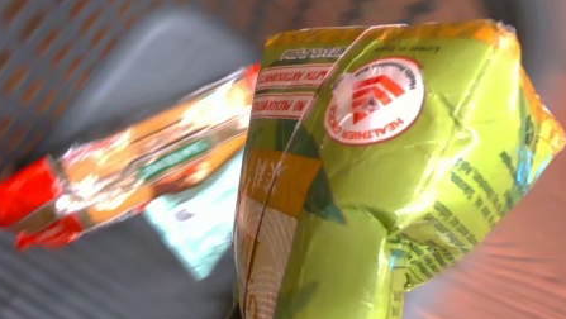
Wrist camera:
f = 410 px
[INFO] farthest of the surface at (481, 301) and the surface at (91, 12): the surface at (481, 301)
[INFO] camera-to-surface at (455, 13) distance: 24cm
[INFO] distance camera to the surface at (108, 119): 40cm
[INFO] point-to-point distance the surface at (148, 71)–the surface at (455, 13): 29cm
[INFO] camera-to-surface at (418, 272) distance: 6cm
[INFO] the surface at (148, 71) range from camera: 41cm
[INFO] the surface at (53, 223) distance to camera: 34cm
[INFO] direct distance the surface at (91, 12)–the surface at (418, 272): 35cm
